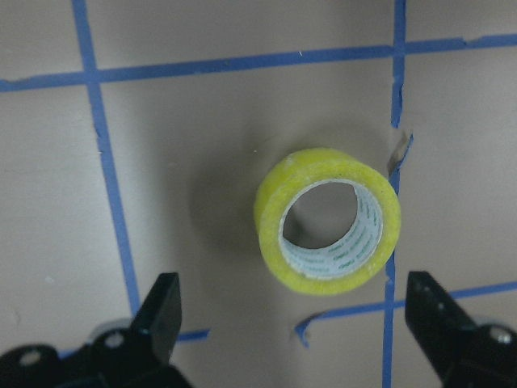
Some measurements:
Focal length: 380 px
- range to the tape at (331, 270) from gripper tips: 15.7 centimetres
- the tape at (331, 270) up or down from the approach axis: down
